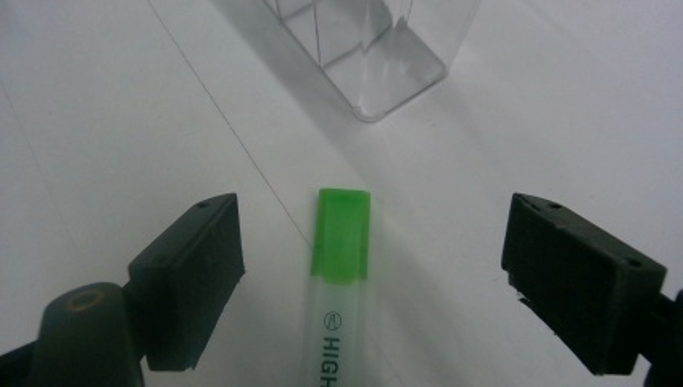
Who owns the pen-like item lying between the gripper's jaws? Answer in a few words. Can't tell from the photo
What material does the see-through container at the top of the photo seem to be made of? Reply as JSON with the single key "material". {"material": "plastic"}
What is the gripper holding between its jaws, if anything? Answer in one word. Nothing
Going by depth from the camera, is the green-capped highlighter at [343, 266] the nearer one relative to the surface at [638, 176]? Yes or no? Yes.
From where this photo was taken, how far away is the surface at [432, 312]? (Unit: millimetres) 154 millimetres from the camera.
